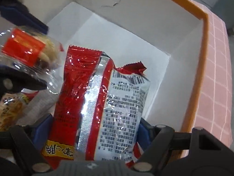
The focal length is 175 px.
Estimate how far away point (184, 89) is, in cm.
17.5
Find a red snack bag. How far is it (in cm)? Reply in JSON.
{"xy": [102, 100], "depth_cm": 13.9}
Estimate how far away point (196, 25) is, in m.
0.209
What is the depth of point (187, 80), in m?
0.177
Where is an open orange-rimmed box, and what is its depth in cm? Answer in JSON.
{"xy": [197, 70], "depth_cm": 16.4}
